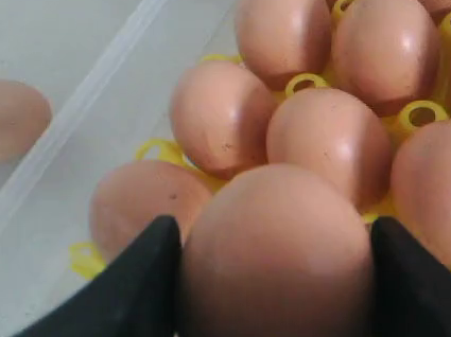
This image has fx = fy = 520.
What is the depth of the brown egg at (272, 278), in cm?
9.9
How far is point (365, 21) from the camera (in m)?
0.188
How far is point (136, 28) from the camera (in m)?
0.238
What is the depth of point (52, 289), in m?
0.231
